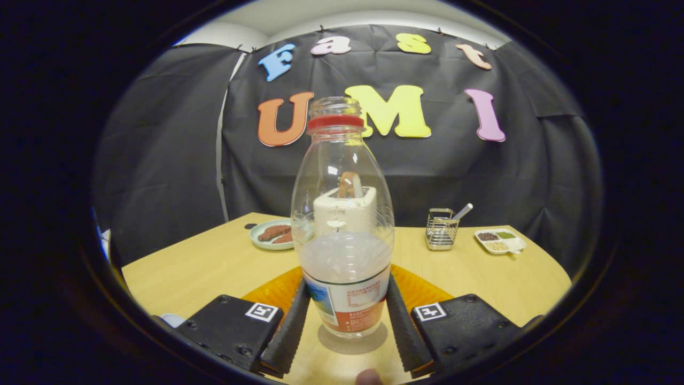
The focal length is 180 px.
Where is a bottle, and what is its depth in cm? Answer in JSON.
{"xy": [343, 214], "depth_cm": 9.1}
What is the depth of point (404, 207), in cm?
63.9
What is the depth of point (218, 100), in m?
0.728
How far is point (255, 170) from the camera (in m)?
0.808
